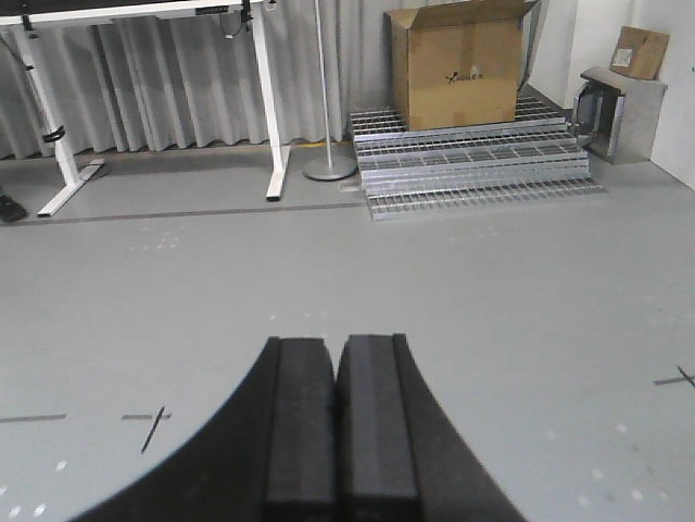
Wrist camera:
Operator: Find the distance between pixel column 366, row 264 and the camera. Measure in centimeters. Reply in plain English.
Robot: The depth is 186 centimetres.
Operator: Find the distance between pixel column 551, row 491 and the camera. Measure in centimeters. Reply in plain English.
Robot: Maybe 108 centimetres.
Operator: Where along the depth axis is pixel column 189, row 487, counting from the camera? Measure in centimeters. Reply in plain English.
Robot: Approximately 9 centimetres.
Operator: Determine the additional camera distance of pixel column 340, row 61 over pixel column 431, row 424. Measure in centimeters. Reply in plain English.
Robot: Pixel column 340, row 61 sits 272 centimetres further back.
